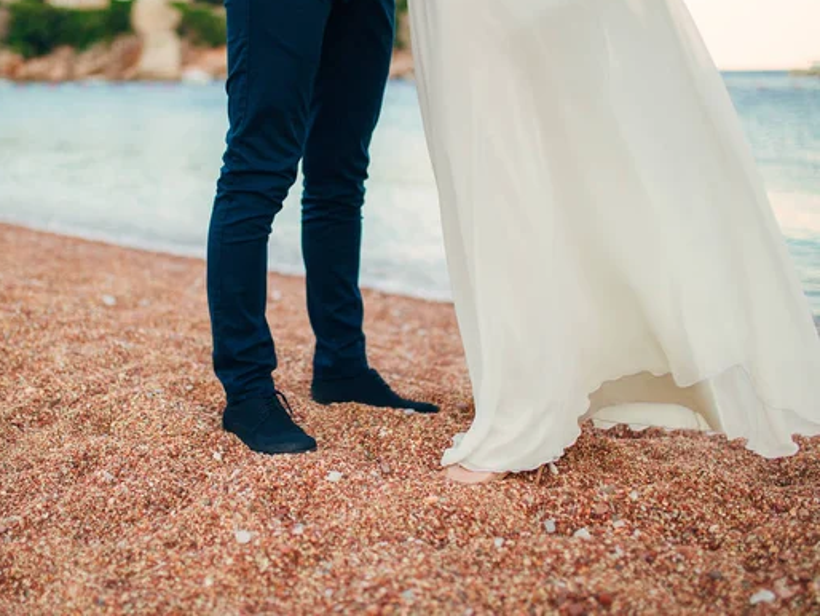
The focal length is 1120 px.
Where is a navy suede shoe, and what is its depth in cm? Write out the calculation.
Pixel: (366, 393)
Edge pixels: (311, 385), (439, 409)
Size in the image = √((439 - 311)² + (409 - 385)²) = 130 px
Real size ≈ 29.6 cm
Depth = focal length · real size / size in the image = 1120 · 29.6 / 130 = 255.0 cm
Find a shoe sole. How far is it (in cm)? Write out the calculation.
Pixel: (375, 407)
Edge pixels: (311, 399), (439, 410)
Size in the image = √((439 - 311)² + (410 - 399)²) = 128 px
Real size ≈ 29.0 cm
Depth = focal length · real size / size in the image = 1120 · 29.0 / 128 = 253.8 cm
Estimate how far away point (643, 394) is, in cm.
230.7
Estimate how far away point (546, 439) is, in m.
2.092
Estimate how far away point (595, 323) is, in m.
2.170
